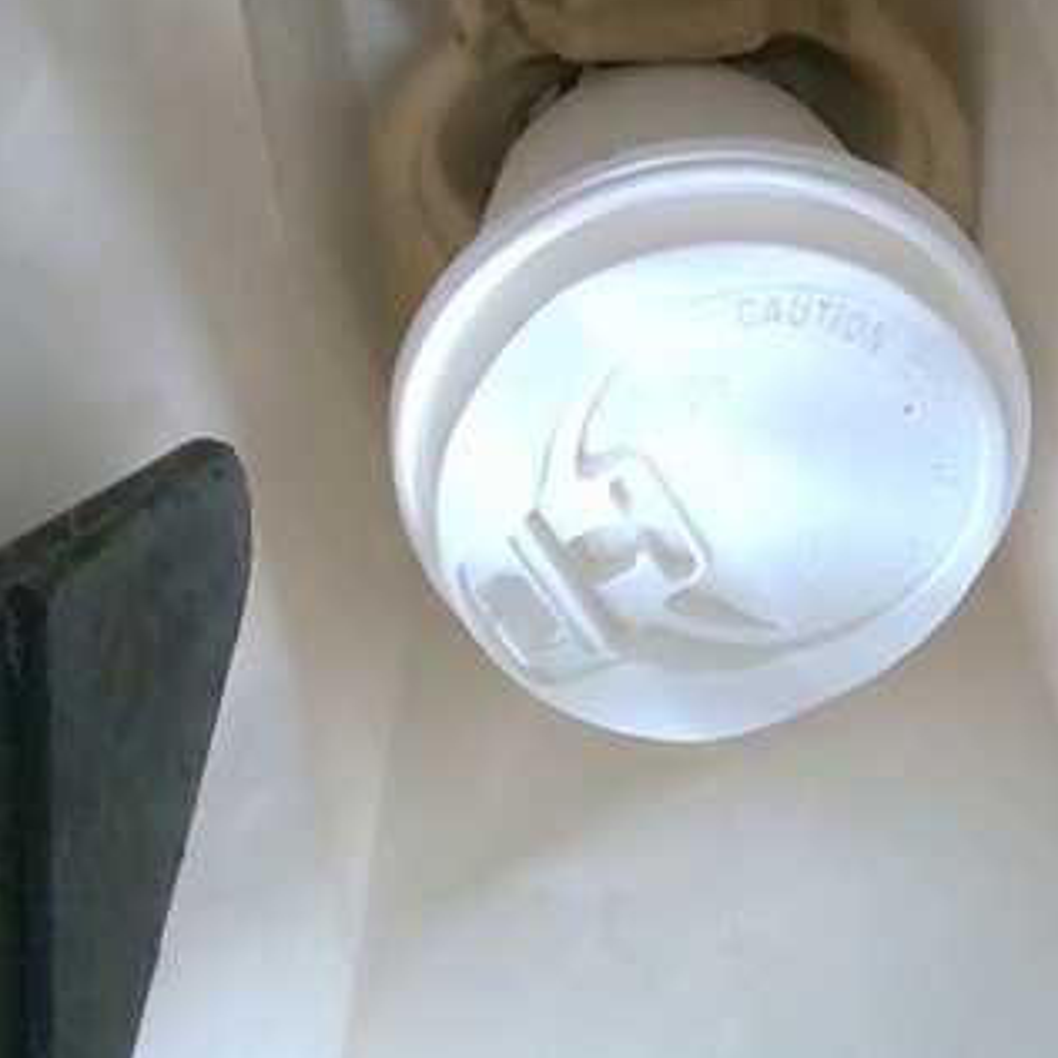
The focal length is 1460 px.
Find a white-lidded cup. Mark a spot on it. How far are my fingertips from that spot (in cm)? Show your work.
Where the fingertips would meet: at (673, 467), depth ≈ 15.0 cm
White-lidded cup: at (708, 420), depth ≈ 19.2 cm
Forward = object depth − fingertip depth = 19.2 − 15.0 = 4.2 cm
Right of the fingertips ≈ 0.4 cm
Down from the fingertips ≈ -0.2 cm
Distance = √(forward² + right² + down²) = √(4.2² + 0.4² + (-0.2)²) = 4.2 cm
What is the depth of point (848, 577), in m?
0.21
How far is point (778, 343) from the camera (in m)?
0.19
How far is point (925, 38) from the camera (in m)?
0.25
